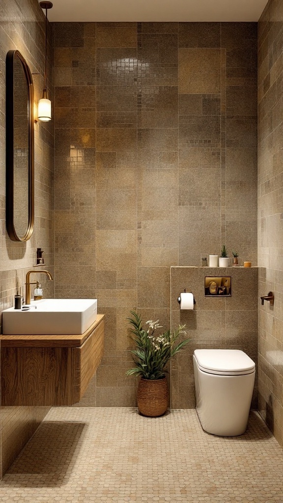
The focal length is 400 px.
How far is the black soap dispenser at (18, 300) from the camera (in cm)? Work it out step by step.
Endpoints: (17, 293), (17, 309)
Actual size ≈ 8.9 cm
Size in the image = 309 − 293 = 16 px
Depth = focal length × actual size ÷ size in the image = 400 × 8.9 ÷ 16 = 222.5 cm
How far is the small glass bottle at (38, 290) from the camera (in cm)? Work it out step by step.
Endpoints: (38, 281), (38, 300)
Actual size ≈ 11.8 cm
Size in the image = 300 − 281 = 19 px
Depth = focal length × actual size ÷ size in the image = 400 × 11.8 ÷ 19 = 248.4 cm
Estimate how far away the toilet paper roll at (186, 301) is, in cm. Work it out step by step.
Endpoints: (186, 292), (186, 310)
Actual size ≈ 12.7 cm
Size in the image = 310 − 292 = 18 px
Depth = focal length × actual size ÷ size in the image = 400 × 12.7 ÷ 18 = 282.2 cm
